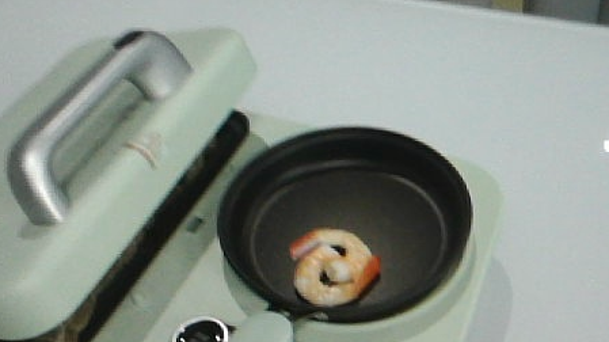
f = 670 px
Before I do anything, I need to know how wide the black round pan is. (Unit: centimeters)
16.2
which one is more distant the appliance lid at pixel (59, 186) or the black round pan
black round pan
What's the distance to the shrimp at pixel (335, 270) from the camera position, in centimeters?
41.1
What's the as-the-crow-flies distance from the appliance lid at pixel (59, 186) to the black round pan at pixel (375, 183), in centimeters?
21.1
